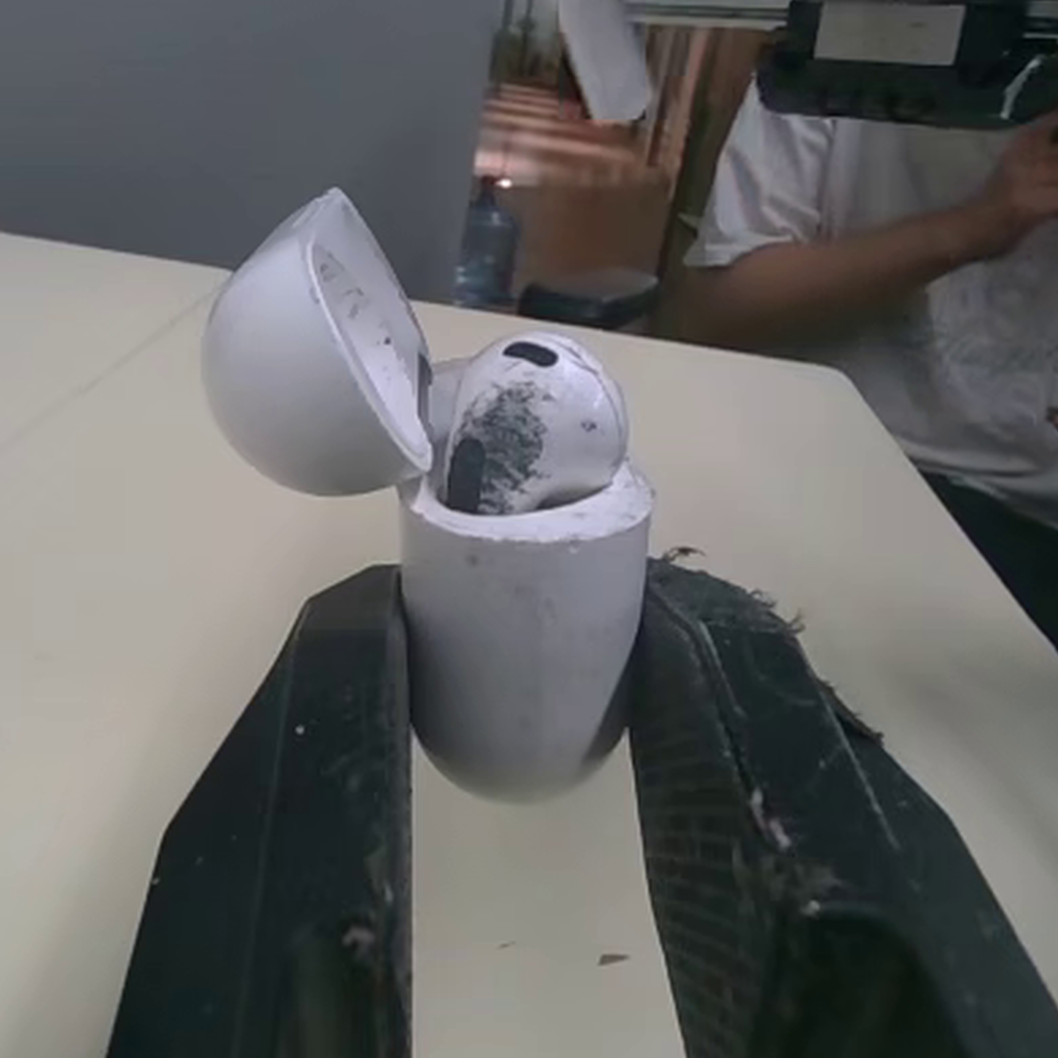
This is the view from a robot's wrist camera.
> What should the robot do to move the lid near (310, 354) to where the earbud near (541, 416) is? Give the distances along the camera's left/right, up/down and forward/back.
Right 17 millimetres; down 4 millimetres; forward 4 millimetres
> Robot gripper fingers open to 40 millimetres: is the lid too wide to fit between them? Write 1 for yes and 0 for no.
0
